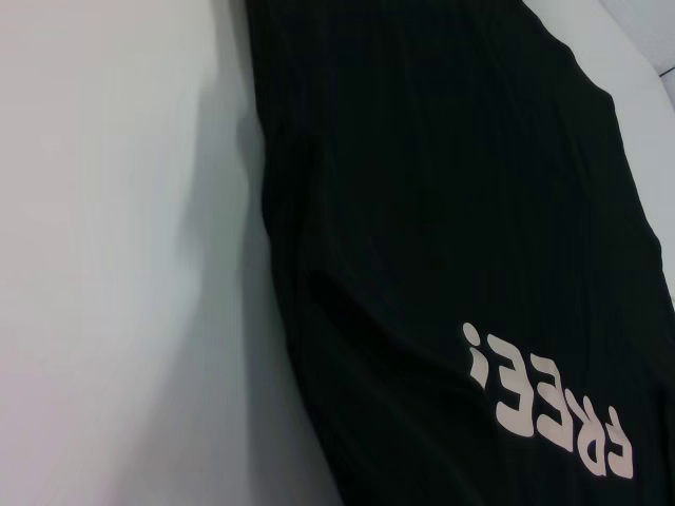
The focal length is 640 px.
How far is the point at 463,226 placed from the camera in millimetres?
378

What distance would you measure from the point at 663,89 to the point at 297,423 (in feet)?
3.556

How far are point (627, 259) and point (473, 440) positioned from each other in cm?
34.6

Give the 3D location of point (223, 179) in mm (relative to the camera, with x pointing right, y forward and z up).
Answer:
(-43, 258, 31)

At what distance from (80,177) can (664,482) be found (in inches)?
16.27

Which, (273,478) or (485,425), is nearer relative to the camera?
(273,478)

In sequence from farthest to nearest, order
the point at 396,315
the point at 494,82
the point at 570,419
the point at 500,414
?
the point at 494,82 > the point at 570,419 > the point at 500,414 > the point at 396,315

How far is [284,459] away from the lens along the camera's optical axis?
0.726ft

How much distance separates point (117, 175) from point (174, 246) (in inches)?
1.21

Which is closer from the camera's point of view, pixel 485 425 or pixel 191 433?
pixel 191 433

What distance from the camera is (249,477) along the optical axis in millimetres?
208

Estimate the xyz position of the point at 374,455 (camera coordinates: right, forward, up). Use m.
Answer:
(0.016, 0.231, -0.071)

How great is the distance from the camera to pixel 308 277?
0.237m

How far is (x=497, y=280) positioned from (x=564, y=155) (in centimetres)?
22.9

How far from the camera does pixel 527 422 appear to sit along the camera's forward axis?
1.109ft

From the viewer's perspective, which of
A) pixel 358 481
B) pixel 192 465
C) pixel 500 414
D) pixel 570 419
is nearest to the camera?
pixel 192 465

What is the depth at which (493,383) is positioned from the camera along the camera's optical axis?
32.6 cm

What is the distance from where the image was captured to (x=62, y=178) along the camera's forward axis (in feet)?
0.676

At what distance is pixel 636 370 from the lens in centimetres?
47.3

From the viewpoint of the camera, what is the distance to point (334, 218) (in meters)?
0.255

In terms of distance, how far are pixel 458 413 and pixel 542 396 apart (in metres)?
0.103

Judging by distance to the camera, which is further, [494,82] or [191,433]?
[494,82]

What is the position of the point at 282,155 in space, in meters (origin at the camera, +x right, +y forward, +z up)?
(-0.020, 0.264, 0.042)
